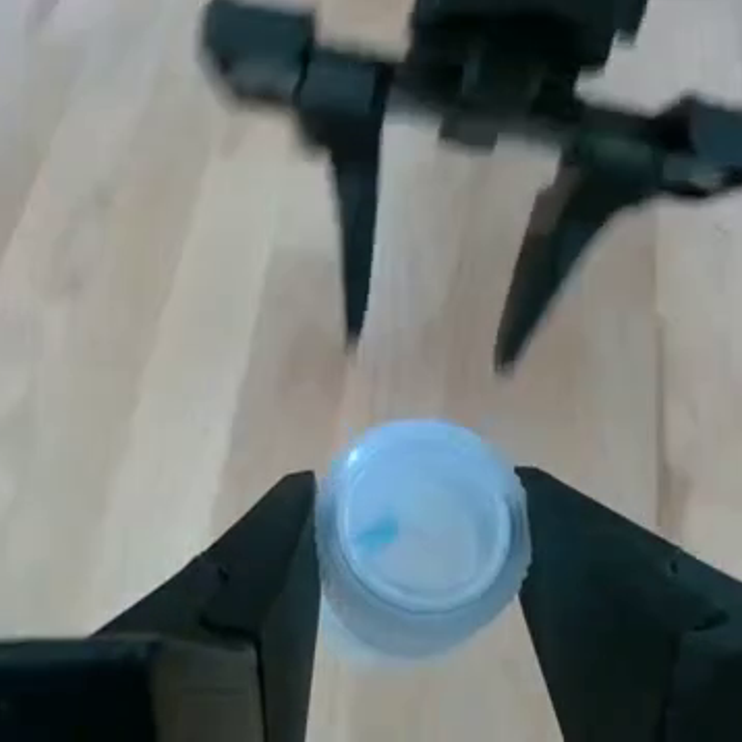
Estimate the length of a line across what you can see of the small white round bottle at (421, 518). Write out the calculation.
Real size ≈ 3.2 cm
Endpoints: (410, 418), (436, 651)
Size in pixels = √((436 - 410)² + (651 - 418)²) = 234 px
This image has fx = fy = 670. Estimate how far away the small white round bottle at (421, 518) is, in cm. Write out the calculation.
Distance from the camera = focal length · real size / size in pixels = 670 · 3.2 / 234 = 9.2 cm
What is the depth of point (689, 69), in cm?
35.9
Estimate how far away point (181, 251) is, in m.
0.339
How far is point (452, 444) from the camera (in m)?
0.097
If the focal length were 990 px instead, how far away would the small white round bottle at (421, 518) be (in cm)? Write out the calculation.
Distance from the camera = focal length · real size / size in pixels = 990 · 3.2 / 234 = 13.5 cm
